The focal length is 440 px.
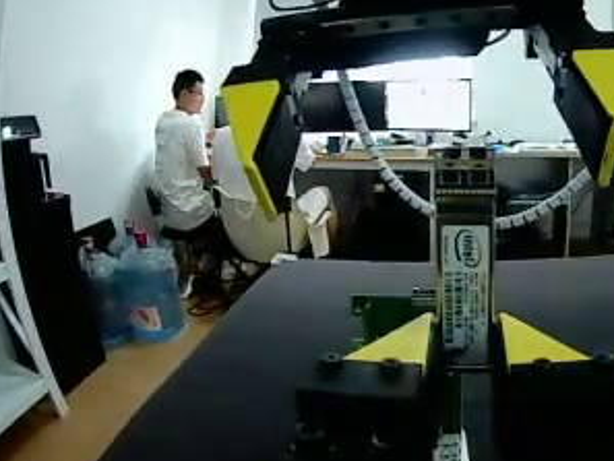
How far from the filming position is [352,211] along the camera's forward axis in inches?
107.63

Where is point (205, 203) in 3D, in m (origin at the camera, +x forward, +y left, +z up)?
(2.367, 0.566, 0.127)

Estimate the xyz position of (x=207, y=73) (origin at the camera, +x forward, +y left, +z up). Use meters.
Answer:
(3.188, 0.831, 1.145)

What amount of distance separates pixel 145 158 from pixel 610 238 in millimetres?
2918

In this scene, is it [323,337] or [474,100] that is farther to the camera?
[474,100]

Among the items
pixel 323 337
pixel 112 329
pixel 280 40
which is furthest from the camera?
pixel 112 329

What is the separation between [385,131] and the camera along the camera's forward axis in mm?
2776

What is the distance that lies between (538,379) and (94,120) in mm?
2562

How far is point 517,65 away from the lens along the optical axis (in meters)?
2.507

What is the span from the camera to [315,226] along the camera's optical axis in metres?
2.198

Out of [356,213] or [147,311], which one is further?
[356,213]

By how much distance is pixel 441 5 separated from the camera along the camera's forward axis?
16.1cm

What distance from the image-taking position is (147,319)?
1.937m

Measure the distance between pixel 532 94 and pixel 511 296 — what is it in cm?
251.2

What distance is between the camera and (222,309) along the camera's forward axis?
2330 mm

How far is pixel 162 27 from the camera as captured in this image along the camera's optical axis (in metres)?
2.622

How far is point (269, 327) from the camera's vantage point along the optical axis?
1.792 ft

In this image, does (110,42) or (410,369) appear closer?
(410,369)

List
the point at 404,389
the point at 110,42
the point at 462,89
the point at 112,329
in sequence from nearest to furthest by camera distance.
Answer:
1. the point at 404,389
2. the point at 112,329
3. the point at 110,42
4. the point at 462,89

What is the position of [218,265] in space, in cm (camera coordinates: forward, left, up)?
(262.6, 55.1, -22.1)

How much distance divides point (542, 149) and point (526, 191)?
414 mm

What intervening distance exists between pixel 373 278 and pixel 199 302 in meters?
1.885

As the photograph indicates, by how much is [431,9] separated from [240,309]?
50.8 centimetres
